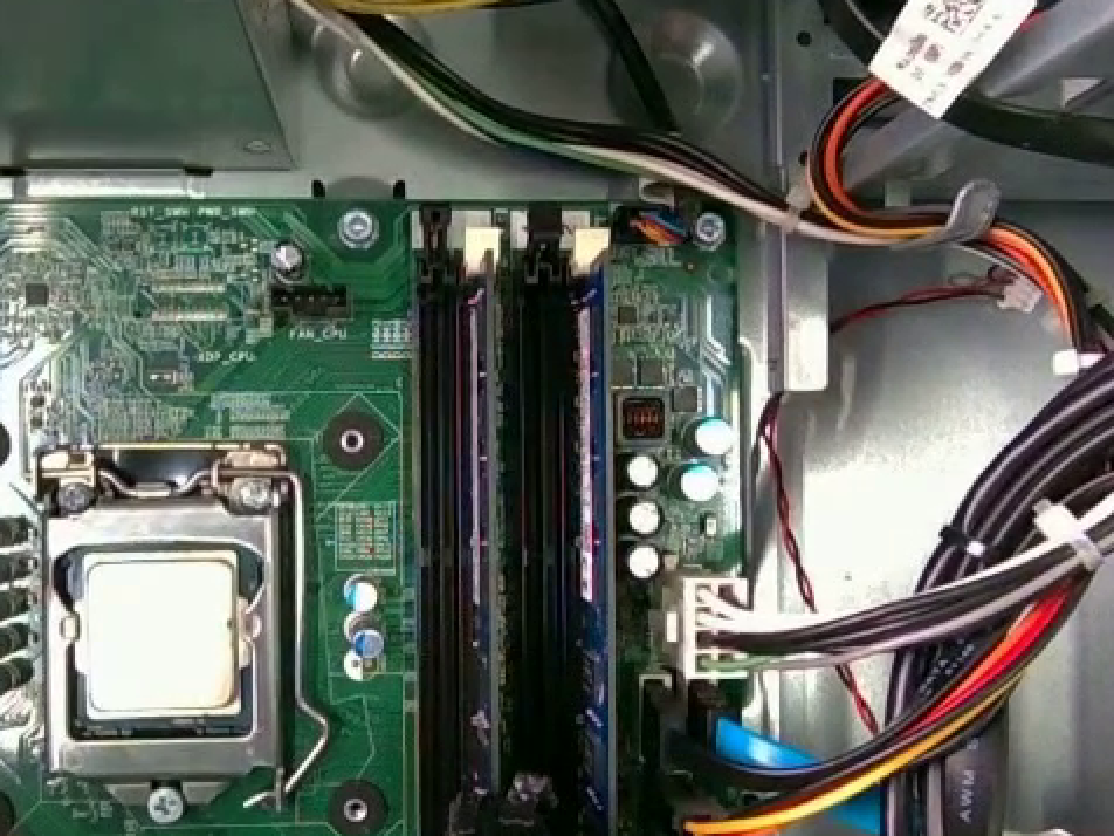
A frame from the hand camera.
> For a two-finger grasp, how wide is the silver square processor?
Approx. 3.0 centimetres.
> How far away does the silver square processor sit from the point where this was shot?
Approx. 18.1 centimetres.
